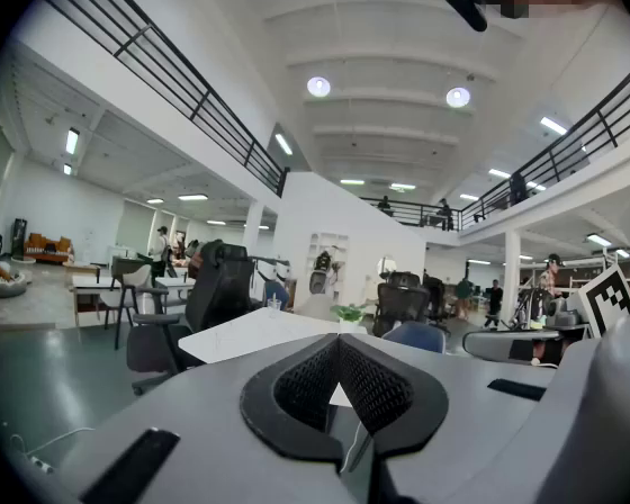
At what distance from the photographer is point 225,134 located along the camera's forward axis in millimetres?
2597

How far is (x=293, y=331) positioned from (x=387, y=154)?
695.9 cm

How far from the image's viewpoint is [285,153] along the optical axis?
19.373 feet

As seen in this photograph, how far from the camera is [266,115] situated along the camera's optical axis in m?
3.467

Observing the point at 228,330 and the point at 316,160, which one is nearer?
the point at 228,330

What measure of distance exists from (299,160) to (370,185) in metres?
3.563

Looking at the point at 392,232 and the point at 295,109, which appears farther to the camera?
the point at 295,109

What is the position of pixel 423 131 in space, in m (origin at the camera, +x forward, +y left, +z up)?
(4.148, -3.415, 3.964)

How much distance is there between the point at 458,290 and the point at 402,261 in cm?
211.1

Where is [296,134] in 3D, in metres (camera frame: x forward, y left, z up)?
(4.552, 0.624, 3.537)

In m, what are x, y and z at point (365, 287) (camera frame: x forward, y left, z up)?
(3.519, -1.071, -0.771)

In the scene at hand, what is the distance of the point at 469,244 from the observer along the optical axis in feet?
13.501

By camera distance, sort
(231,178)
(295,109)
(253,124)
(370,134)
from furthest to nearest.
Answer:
(370,134) → (295,109) → (253,124) → (231,178)

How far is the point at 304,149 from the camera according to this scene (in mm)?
5199

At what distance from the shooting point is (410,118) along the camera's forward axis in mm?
3902

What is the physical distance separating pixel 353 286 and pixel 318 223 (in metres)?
1.688

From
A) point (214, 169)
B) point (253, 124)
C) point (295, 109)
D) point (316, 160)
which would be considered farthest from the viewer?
point (316, 160)

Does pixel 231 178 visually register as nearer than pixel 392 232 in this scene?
Yes

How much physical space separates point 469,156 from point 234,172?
6.837 meters

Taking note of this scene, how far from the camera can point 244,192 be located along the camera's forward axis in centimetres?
325.8

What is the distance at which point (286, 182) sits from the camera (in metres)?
4.510

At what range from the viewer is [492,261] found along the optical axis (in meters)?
4.986

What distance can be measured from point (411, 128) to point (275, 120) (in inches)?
164.70
